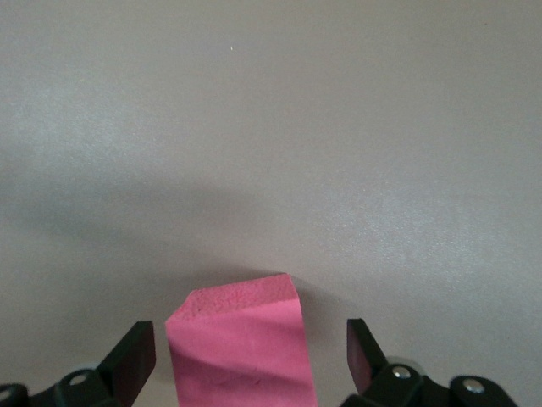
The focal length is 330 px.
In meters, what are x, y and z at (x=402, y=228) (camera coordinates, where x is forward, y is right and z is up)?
(0.202, 0.080, -0.015)

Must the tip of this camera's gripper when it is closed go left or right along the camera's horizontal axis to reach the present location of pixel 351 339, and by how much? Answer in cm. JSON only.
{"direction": "right", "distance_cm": 4.4}

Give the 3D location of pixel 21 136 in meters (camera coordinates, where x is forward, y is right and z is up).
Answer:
(0.199, -0.154, 0.042)

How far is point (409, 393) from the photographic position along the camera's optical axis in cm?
9.4

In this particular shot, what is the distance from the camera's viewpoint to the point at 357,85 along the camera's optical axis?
203mm

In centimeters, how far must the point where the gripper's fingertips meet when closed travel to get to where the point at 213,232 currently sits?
6.1

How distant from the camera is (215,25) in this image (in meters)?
0.20

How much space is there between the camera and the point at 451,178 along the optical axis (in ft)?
0.67

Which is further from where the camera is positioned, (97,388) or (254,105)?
(254,105)

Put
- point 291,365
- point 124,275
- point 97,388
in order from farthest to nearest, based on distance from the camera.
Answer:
point 124,275
point 291,365
point 97,388

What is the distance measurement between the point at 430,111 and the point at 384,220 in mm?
74

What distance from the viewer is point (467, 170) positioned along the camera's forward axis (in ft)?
0.67

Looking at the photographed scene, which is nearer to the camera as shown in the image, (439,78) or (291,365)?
(291,365)

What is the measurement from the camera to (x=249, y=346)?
0.456 feet

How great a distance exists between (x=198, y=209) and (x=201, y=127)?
0.164 feet

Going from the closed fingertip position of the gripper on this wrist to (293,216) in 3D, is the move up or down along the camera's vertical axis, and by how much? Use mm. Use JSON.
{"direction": "up", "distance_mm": 53}

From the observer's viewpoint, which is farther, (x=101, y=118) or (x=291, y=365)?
(x=101, y=118)

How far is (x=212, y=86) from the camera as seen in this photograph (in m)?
0.20

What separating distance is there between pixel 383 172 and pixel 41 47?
225 millimetres

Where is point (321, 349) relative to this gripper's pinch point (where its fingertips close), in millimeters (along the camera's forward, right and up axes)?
(35, 40, -28)

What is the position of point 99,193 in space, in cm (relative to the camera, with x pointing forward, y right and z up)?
(19.9, -10.6, 0.7)

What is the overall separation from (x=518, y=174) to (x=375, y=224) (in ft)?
0.32

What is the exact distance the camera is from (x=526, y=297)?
0.663ft

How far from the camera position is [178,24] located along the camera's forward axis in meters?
0.20

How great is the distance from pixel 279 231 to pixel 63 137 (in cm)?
14.4

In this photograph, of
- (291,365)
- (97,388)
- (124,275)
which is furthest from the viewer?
(124,275)

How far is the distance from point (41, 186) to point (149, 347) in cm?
12.7
